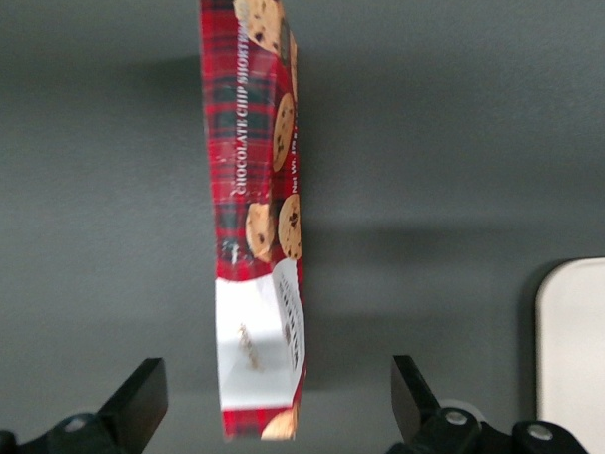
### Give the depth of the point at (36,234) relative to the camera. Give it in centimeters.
28.1

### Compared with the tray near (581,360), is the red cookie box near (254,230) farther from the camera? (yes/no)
No.

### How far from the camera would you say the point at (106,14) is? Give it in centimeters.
26.9

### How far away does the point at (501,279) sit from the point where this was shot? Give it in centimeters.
28.0

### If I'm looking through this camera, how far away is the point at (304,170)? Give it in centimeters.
27.6

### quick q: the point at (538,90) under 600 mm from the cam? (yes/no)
Yes.

